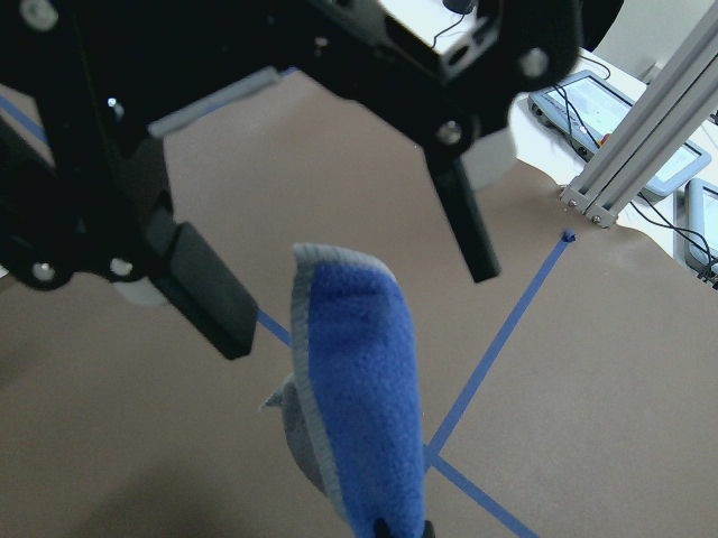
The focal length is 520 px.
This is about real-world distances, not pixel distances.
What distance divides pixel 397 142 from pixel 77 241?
1.749 feet

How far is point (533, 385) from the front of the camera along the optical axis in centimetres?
46.3

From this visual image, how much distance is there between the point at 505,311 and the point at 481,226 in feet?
1.28

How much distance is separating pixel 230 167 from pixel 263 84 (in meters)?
0.45

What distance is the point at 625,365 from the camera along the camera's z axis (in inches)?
19.80

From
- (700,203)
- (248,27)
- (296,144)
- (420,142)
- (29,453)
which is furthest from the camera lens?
(700,203)

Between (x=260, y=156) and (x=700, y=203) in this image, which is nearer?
(x=260, y=156)

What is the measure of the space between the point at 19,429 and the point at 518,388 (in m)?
0.38

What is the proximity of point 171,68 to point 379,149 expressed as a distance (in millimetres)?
522

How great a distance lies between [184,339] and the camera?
40.8 centimetres

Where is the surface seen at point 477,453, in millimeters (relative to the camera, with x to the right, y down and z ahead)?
(92, 147, 410)

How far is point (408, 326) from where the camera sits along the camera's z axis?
0.18m

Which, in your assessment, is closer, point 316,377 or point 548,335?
point 316,377

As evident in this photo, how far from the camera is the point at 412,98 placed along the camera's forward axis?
0.371 feet

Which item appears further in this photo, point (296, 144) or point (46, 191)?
point (296, 144)

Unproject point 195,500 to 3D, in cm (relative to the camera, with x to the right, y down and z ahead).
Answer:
(-10.8, 15.3, 34.1)

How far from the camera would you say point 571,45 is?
4.09 inches

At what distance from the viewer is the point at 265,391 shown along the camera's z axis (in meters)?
0.40

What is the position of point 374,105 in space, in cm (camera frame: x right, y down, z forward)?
(0.3, -3.6, 11.4)

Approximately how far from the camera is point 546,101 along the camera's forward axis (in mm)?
938

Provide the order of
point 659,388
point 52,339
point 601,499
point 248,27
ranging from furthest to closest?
point 659,388, point 601,499, point 52,339, point 248,27

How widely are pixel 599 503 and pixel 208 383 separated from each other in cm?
32.0

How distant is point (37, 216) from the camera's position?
123 mm
